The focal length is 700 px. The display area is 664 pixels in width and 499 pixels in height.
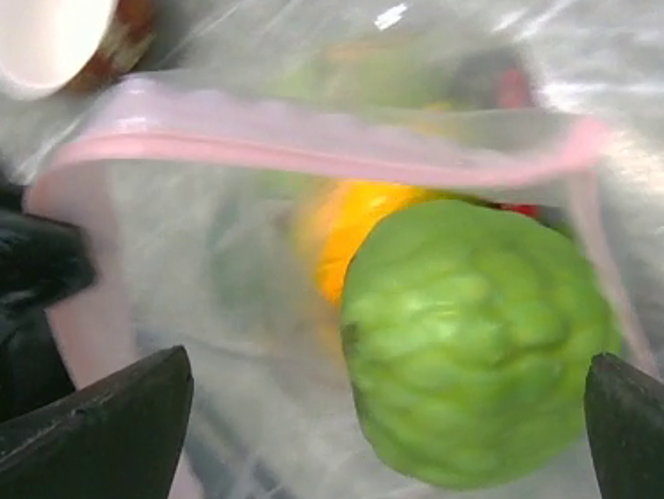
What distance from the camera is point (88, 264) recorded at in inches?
5.37

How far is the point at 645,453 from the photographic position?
0.104 m

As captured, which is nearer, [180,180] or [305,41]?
[305,41]

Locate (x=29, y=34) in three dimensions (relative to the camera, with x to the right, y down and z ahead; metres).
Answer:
(-0.190, -0.135, 0.469)

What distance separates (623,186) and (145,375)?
0.278 m

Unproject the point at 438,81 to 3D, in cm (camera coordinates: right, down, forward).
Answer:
(6.0, -9.3, 38.9)

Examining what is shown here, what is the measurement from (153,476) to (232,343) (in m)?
0.311

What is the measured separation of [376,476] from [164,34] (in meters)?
0.317

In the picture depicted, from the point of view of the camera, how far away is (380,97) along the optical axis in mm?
406

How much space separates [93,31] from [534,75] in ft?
0.867

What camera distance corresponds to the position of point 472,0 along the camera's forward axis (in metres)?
0.383

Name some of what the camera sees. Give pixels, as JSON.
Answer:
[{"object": "green round fruit", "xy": [474, 341]}]

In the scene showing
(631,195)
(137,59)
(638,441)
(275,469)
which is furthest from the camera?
(137,59)

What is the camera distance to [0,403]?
42.2cm

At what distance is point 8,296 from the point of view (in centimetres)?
13.3

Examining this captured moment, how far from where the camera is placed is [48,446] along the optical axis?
3.85 inches

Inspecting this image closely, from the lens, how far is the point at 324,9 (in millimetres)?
428

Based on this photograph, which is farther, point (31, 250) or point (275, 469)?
point (275, 469)
